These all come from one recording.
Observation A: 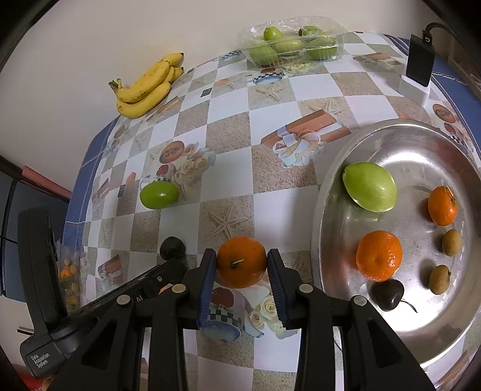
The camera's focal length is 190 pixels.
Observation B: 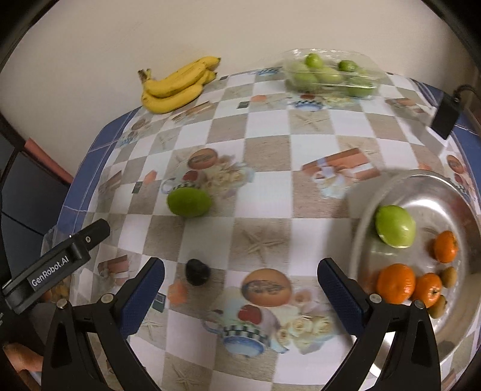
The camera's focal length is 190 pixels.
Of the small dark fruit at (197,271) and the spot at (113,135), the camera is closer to the small dark fruit at (197,271).
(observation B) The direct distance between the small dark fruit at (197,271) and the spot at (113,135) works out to 55.2 centimeters.
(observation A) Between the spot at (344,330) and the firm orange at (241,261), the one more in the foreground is the spot at (344,330).
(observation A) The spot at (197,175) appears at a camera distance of 23.1 centimeters.
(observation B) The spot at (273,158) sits 23.5 centimeters from the camera.
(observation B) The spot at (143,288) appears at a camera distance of 7.8 centimeters.
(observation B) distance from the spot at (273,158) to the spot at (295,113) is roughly 9.9 centimeters
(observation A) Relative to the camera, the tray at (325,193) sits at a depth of 13.3 centimeters.
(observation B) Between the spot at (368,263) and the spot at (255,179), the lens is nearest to the spot at (368,263).
